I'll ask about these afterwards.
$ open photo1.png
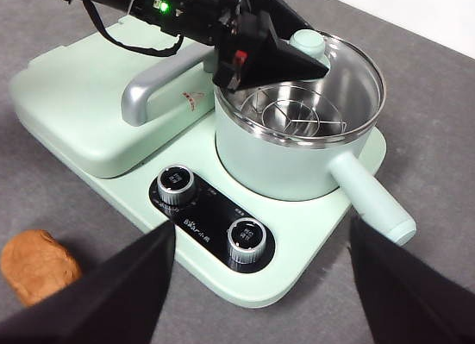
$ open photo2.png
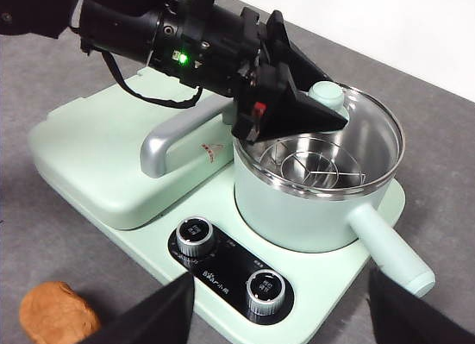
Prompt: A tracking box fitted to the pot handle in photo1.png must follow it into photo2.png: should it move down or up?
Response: down

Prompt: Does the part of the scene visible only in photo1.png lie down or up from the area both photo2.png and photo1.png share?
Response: down

